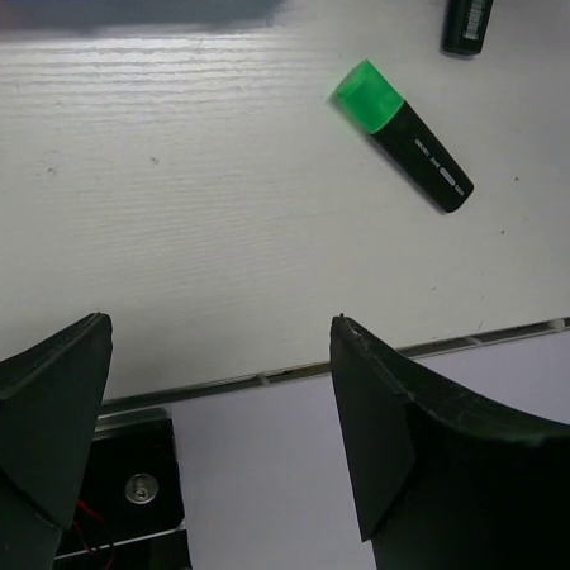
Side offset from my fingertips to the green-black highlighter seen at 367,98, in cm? 7.7 centimetres right.
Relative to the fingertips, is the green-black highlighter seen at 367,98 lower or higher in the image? Higher.
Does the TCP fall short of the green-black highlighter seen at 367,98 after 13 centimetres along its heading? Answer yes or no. Yes.
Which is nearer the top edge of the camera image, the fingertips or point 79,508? The fingertips.
